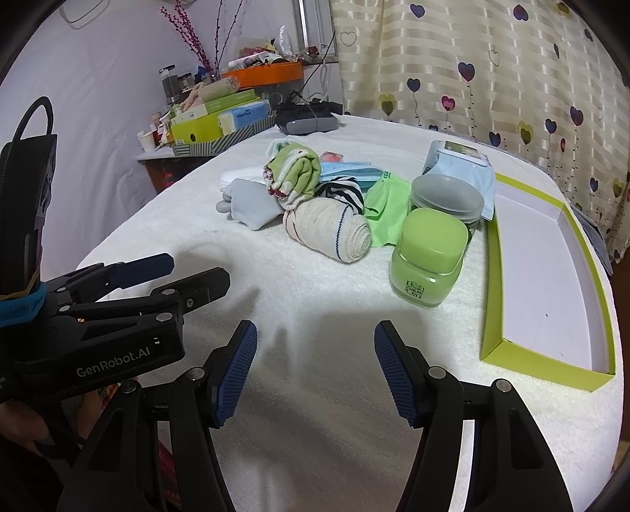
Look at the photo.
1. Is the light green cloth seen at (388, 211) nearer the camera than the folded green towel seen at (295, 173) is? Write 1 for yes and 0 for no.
0
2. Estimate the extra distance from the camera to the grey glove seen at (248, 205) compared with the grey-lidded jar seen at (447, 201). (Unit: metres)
About 0.073 m further away.
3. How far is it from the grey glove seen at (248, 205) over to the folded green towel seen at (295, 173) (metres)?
~0.078 m
